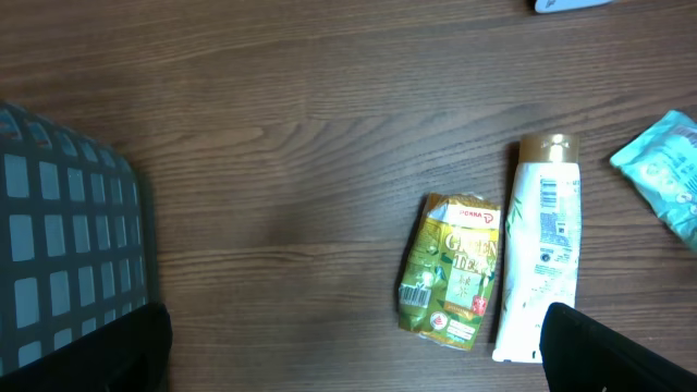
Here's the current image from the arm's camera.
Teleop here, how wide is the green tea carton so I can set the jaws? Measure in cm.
7.5
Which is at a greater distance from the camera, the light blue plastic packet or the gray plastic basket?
light blue plastic packet
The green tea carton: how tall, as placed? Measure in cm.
5.3
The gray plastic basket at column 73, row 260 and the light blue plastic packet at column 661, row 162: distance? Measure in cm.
48.5
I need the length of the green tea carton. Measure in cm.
12.8
